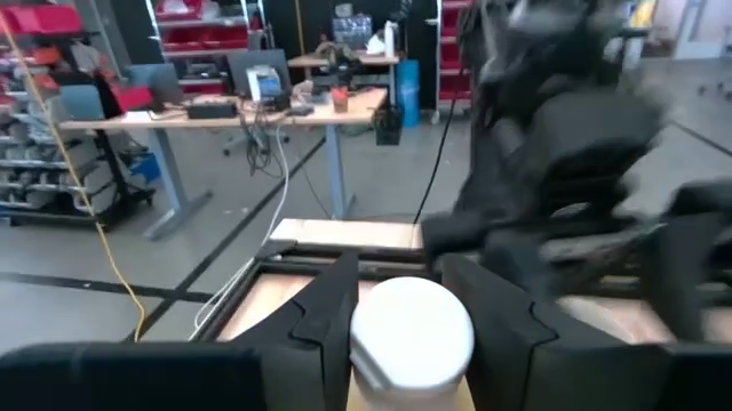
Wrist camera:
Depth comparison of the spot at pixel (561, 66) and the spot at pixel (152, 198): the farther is the spot at pixel (152, 198).
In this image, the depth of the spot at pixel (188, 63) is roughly 14.0 feet.
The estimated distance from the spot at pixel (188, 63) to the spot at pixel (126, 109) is 8.1 feet.
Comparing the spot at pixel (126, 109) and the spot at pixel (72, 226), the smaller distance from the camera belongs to the spot at pixel (126, 109).
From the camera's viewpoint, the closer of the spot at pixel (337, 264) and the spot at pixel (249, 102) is the spot at pixel (337, 264).
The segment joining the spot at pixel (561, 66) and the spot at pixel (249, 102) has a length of 7.1 feet.
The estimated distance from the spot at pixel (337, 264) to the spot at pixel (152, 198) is 11.0 feet.
